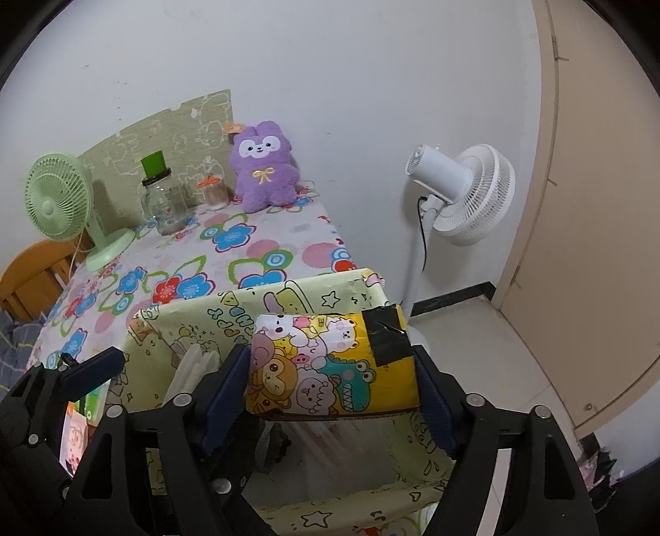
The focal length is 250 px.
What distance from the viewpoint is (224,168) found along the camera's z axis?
1.843 feet

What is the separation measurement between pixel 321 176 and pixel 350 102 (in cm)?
21.8

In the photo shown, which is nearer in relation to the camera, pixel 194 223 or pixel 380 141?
pixel 194 223

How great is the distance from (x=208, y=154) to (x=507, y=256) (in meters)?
1.262

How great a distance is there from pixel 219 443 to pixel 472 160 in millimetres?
702

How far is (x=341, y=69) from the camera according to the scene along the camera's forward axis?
17.97 inches

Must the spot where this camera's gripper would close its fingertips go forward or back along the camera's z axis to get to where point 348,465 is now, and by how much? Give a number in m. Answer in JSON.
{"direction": "forward", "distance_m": 0.021}

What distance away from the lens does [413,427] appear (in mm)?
108

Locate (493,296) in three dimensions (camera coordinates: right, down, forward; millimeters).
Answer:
(870, 70, 1135)

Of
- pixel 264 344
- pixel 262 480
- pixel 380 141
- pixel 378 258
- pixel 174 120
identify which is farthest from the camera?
pixel 378 258

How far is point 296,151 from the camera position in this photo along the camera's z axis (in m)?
0.580

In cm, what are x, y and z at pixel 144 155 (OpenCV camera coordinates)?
(-47.3, -32.8, 46.5)

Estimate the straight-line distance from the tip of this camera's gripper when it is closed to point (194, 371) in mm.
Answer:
83

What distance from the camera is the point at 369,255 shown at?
0.847 m

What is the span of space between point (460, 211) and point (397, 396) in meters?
0.570

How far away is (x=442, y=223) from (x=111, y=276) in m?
0.793

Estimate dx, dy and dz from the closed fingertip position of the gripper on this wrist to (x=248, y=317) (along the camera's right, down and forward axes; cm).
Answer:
(-6.0, -1.1, 5.3)

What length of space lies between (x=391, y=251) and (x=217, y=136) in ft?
2.139

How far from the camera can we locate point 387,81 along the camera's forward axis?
0.490m

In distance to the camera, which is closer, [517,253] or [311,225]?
[311,225]

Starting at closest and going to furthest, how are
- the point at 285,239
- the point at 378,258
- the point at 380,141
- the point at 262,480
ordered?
the point at 262,480, the point at 285,239, the point at 380,141, the point at 378,258

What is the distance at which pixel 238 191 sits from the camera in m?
0.497

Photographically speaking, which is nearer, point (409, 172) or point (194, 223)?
point (194, 223)

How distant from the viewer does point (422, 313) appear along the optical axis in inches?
45.86

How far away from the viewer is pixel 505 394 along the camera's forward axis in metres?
0.800

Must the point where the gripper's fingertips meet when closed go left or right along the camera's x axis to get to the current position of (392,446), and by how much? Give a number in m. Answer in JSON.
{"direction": "right", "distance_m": 0.042}

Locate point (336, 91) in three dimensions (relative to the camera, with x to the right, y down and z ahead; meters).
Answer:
(0.021, -0.471, 0.495)
